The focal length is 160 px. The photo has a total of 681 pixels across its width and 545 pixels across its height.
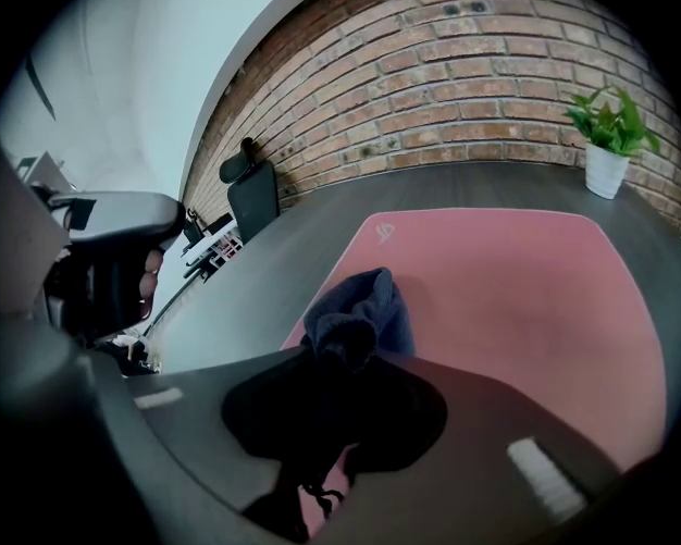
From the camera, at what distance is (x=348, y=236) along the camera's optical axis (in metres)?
0.282

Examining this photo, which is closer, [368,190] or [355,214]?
[355,214]

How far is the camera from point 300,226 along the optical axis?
1.333 feet

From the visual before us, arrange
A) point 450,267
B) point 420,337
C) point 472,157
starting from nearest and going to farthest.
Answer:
point 420,337
point 450,267
point 472,157

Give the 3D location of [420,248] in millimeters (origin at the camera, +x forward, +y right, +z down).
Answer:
(194, 101, -30)

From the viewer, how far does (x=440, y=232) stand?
0.200 m

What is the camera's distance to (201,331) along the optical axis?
0.249m

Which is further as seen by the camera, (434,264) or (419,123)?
(419,123)

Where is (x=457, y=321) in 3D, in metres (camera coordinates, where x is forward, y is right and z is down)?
(0.120, 0.099, 0.042)

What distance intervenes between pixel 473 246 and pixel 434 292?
0.084 meters

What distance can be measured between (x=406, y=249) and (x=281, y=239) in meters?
0.308

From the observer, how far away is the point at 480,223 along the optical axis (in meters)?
0.180

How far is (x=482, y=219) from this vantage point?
0.602 ft

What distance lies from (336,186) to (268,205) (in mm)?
355

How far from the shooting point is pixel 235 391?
0.150 ft

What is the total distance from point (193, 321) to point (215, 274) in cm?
17.7

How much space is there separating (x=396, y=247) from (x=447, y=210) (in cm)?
11.7

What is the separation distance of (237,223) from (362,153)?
0.879 metres

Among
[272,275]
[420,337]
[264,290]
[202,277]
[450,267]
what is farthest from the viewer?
[202,277]

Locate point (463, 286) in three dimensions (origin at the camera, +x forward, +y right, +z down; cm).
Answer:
(13.7, 11.9, 1.5)

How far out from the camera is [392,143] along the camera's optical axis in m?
0.426

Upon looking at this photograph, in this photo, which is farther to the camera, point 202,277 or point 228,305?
point 202,277

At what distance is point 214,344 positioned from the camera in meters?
0.211
